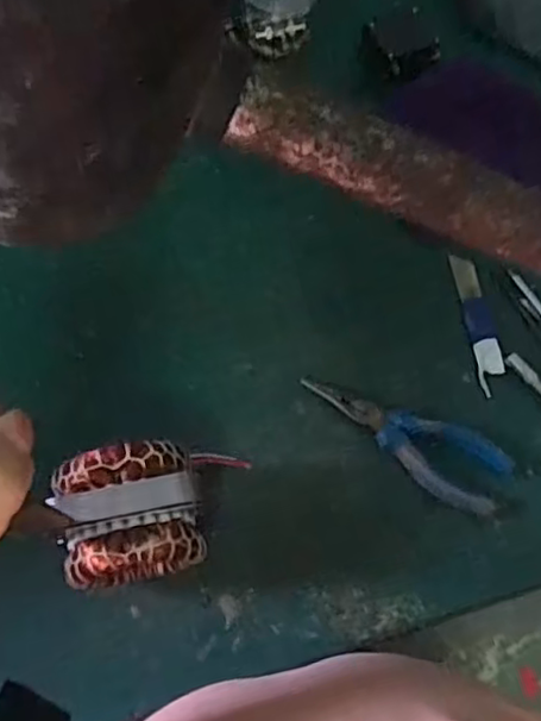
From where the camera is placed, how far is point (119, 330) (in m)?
0.54

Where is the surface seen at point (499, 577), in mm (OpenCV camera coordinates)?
(160, 151, 505)

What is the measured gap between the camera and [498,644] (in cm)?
126.5

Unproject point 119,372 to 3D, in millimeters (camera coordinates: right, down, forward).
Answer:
(-111, 9, 533)

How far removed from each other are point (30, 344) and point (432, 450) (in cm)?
29.8

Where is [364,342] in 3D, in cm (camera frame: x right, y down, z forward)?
(7.2, -1.4, 56.2)

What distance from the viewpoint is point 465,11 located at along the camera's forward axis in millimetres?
660

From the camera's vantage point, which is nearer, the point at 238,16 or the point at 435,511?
the point at 435,511

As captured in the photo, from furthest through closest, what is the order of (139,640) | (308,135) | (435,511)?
(435,511) → (139,640) → (308,135)

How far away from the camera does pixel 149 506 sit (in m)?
0.41

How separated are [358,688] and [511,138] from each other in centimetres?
46.2

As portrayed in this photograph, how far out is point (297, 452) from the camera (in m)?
0.52

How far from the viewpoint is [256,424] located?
52.8 cm

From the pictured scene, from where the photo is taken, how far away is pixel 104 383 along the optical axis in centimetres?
53.0

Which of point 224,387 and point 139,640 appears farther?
point 224,387

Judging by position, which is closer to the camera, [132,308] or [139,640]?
[139,640]

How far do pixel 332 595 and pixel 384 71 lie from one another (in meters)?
0.43

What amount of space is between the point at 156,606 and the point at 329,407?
0.18 m

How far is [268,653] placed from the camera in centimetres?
46.3

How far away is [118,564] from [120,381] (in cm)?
16.4

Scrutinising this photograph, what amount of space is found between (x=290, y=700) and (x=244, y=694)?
0.092ft

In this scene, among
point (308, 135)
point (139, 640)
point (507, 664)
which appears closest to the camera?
point (308, 135)

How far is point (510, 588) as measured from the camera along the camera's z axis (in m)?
0.51
